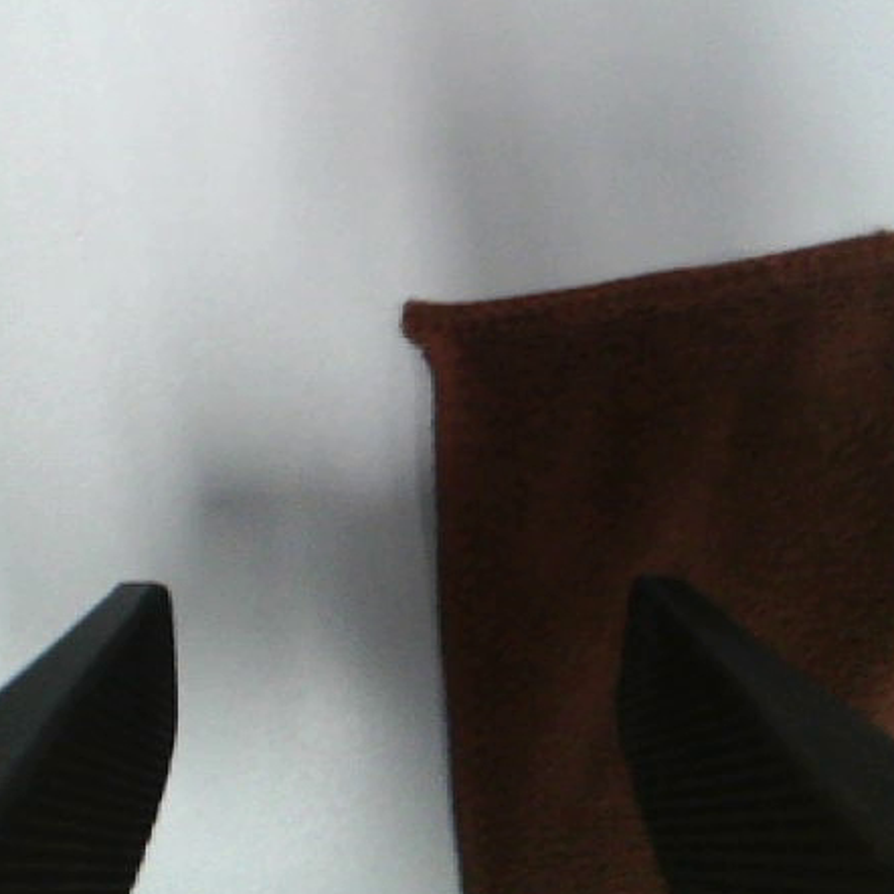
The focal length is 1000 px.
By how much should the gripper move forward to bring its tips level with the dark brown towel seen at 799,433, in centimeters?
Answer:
3.6 cm
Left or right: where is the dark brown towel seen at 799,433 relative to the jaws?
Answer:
Right
